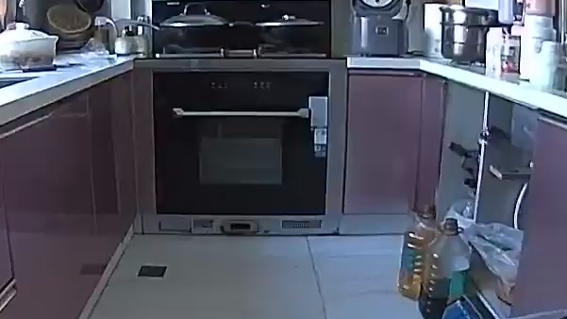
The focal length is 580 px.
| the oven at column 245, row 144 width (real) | 0.86 m |
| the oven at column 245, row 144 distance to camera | 2.65 m |
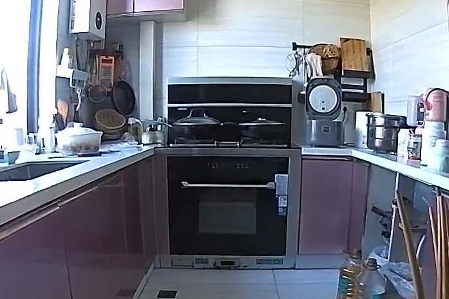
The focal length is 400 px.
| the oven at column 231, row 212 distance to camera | 2.50 m |
